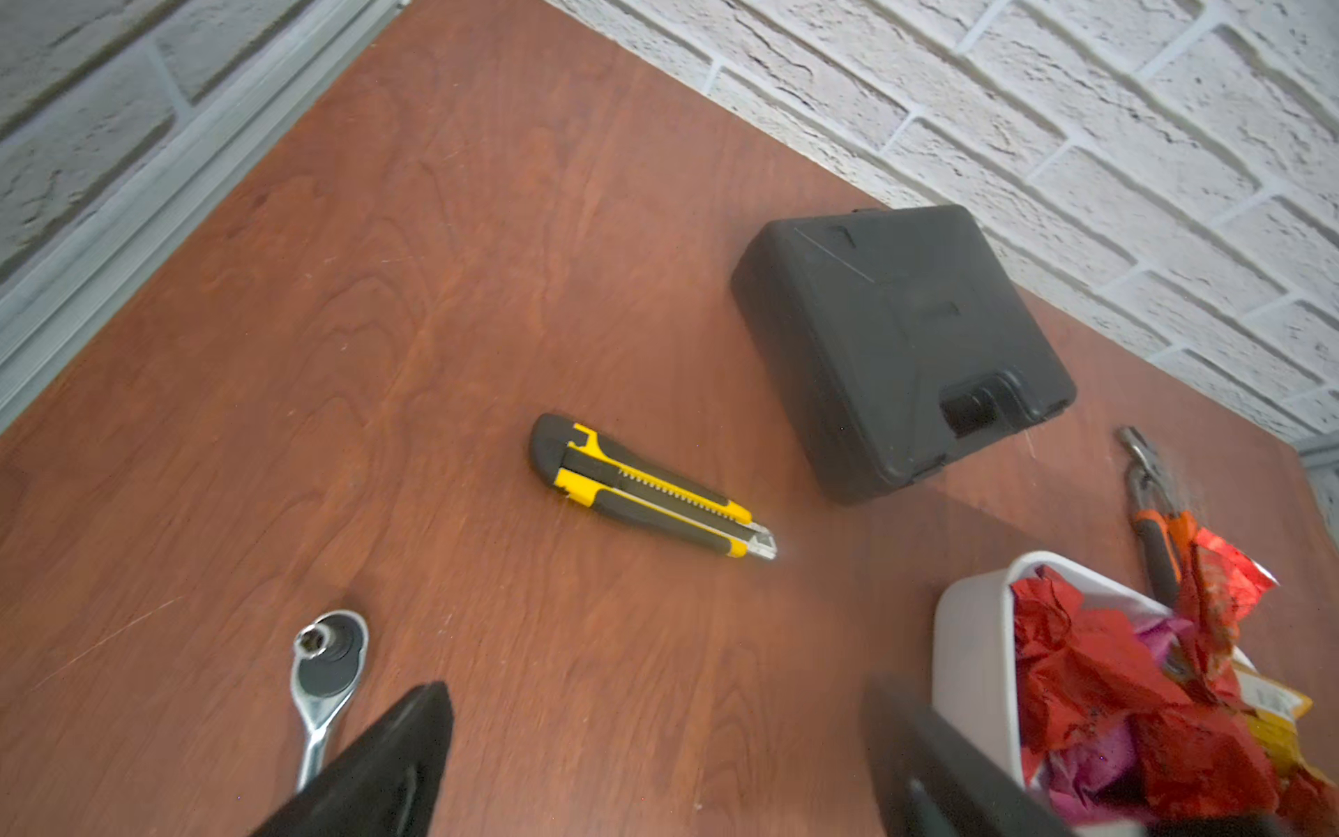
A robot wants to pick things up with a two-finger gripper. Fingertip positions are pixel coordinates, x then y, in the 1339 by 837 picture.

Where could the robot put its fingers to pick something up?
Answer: [[640, 551], [670, 461]]

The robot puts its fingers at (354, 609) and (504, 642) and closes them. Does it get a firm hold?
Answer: No

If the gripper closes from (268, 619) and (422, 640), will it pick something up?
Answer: Yes

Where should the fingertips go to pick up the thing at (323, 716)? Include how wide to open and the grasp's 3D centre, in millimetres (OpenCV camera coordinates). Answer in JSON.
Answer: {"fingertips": [[271, 681], [386, 631]], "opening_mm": 45, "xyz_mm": [-148, 95, 210]}

